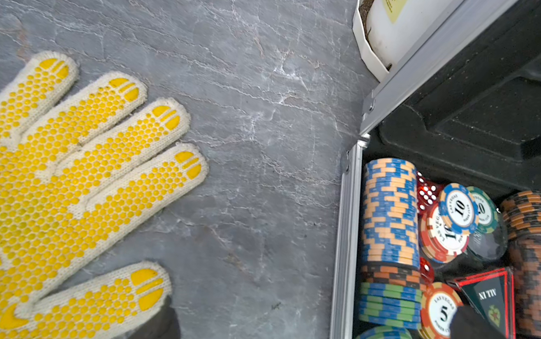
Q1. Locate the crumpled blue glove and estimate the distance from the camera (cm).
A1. The camera can't see the crumpled blue glove from here.

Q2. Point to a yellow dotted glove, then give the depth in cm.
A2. (17,202), 17.8 centimeters

